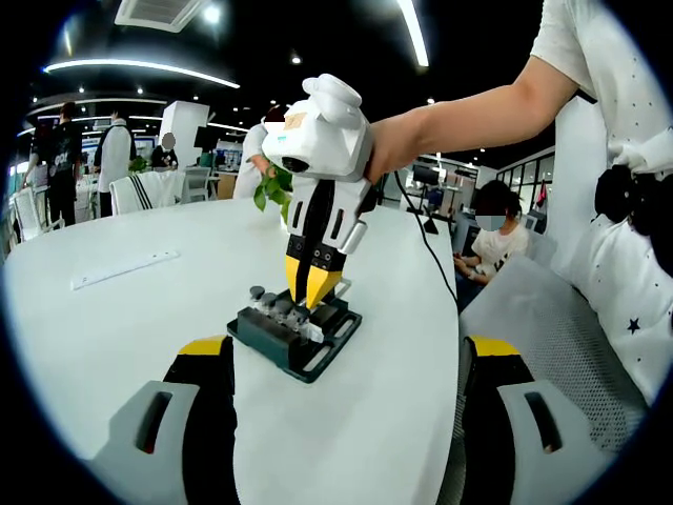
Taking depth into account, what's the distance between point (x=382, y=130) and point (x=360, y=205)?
~7.8 centimetres
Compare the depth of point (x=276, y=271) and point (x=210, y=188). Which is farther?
point (x=210, y=188)
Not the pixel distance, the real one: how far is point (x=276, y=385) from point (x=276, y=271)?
~28.2 centimetres
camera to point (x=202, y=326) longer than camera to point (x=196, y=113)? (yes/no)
no
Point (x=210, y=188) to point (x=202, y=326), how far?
~330.3 centimetres
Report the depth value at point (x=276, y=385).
~19.2 centimetres
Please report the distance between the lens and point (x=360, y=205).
~18.7 centimetres
